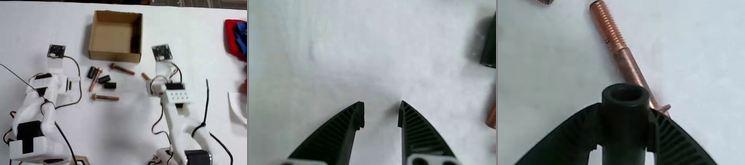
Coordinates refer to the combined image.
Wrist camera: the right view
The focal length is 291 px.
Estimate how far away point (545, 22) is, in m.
0.160
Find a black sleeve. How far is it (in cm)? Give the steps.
Pixel: (624, 160)
Edge pixels: (603, 131), (649, 131)
Size in the image = 649 - 603 = 46 px
True size ≈ 1.9 cm
Distance = focal length × true size / size in the image = 291 × 1.9 / 46 = 12.0 cm
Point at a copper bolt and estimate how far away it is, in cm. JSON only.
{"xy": [615, 41], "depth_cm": 15.4}
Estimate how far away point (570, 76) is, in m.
0.159
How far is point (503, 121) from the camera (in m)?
0.157
